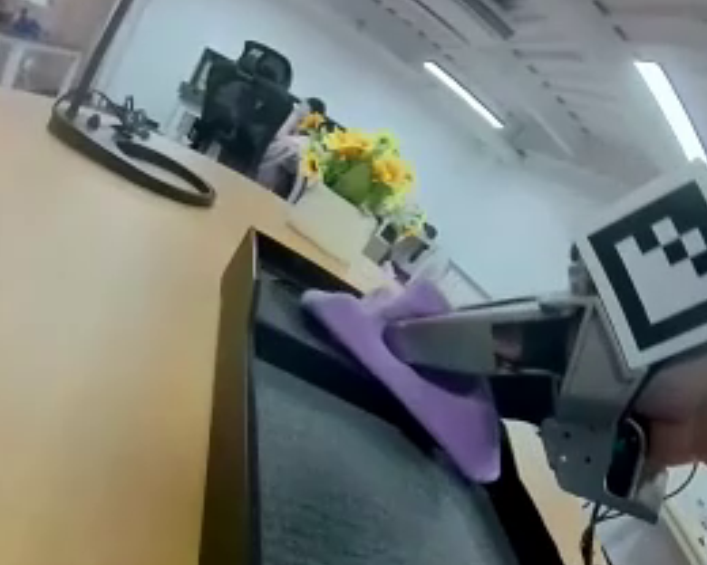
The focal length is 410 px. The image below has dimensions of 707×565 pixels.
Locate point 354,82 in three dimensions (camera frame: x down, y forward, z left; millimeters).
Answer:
(-2370, 5023, -91)

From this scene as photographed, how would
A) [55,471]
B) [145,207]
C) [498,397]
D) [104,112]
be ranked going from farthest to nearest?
[104,112]
[145,207]
[498,397]
[55,471]

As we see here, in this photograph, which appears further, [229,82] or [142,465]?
[229,82]

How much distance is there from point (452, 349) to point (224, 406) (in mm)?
131

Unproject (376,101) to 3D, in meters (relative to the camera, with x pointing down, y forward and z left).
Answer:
(-2.172, 5.152, -0.332)

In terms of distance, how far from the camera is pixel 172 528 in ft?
0.343

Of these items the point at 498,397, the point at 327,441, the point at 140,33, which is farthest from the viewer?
the point at 140,33

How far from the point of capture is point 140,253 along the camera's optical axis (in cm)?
25.4

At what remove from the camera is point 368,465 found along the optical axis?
0.587ft

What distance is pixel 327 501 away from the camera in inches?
5.63

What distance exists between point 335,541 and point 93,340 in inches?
5.26

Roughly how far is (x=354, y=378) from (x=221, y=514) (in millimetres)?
130

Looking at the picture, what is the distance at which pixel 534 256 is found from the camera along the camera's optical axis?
4701 millimetres

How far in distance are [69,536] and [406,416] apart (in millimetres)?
196

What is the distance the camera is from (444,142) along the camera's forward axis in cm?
545.0

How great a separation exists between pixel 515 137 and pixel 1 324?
6.114 meters

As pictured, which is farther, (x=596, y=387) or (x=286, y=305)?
(x=286, y=305)

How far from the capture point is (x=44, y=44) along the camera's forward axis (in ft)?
6.461

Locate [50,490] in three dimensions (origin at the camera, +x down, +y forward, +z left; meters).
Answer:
(0.058, 0.087, 0.087)

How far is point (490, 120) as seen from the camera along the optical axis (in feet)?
17.369

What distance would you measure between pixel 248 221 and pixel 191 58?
501.7 centimetres

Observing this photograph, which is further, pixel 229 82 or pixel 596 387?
pixel 229 82

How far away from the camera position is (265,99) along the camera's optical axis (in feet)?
6.401
